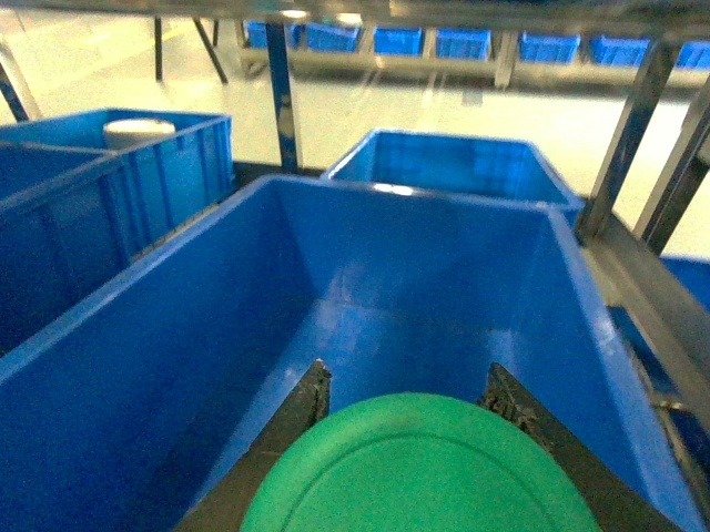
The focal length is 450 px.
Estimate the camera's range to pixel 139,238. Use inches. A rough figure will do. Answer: Approx. 28 inches.
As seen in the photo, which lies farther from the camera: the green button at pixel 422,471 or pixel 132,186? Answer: Pixel 132,186.
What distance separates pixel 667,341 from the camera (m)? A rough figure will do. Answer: Approx. 0.60 metres.
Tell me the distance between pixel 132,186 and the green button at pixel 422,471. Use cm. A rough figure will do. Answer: Approx. 73 centimetres.
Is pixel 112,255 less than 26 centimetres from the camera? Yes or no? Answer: No.
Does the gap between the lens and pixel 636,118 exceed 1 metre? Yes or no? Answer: No.
